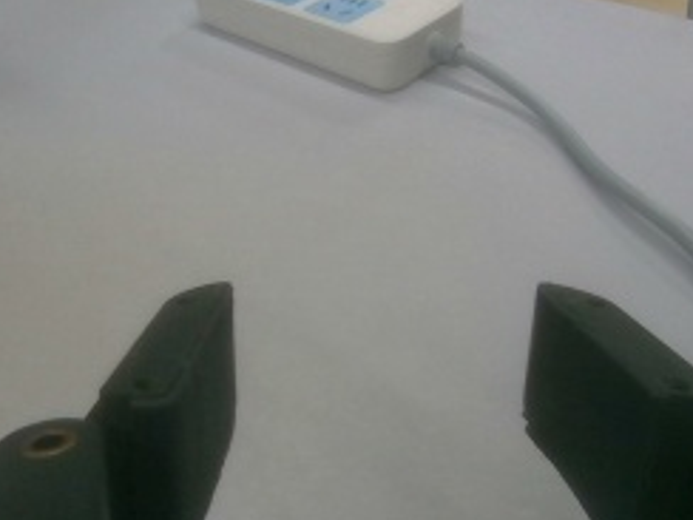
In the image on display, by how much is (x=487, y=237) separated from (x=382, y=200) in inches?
1.93

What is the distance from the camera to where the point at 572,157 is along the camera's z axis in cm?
28.9

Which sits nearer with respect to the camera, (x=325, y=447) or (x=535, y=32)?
(x=325, y=447)

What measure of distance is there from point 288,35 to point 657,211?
0.219 meters

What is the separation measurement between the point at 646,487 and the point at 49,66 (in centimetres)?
40.5

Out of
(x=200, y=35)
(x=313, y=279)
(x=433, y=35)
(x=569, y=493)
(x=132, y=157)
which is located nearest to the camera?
(x=569, y=493)

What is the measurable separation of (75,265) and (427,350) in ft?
0.489

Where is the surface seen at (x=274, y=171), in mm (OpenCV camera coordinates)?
(-34, -41, 293)

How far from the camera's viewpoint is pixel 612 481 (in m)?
0.078

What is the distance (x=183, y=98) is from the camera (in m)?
0.345

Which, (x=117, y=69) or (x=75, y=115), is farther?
(x=117, y=69)

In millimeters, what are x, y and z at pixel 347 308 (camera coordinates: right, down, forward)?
(0, 18, 231)

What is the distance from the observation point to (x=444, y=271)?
243 mm

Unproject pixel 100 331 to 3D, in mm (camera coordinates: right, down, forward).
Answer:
(-92, 27, 228)

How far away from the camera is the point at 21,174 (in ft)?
0.989

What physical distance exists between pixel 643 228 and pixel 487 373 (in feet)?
0.330

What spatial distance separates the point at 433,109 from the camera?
32.5cm

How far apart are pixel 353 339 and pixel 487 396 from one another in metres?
0.050

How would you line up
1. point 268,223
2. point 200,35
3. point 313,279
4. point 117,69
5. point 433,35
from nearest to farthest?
point 313,279, point 268,223, point 433,35, point 117,69, point 200,35

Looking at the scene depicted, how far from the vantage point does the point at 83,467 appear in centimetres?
6.1

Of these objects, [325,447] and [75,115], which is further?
[75,115]

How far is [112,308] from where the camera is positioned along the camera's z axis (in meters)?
0.235

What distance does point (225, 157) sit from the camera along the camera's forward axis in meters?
0.303
